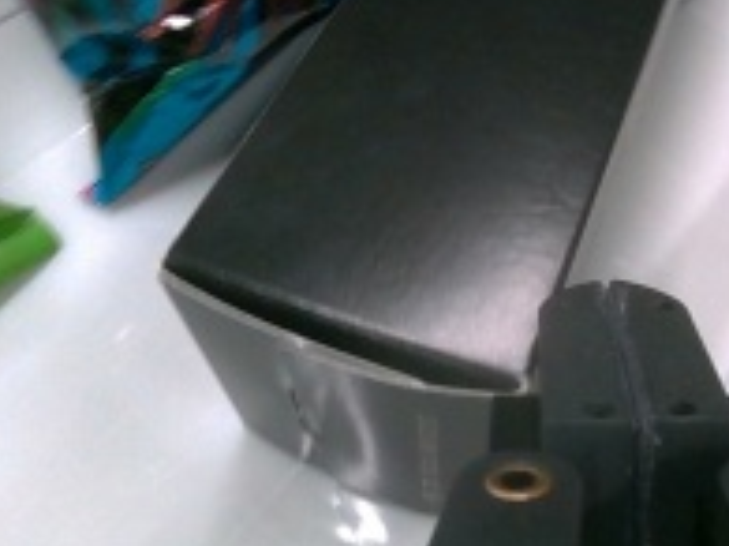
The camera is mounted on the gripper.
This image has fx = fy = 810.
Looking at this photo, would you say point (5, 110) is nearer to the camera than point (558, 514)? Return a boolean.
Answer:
False
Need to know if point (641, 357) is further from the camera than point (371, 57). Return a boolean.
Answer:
False
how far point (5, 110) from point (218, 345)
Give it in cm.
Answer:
About 11 cm
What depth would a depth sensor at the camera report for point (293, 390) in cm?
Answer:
About 12 cm
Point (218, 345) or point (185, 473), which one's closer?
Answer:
Point (218, 345)
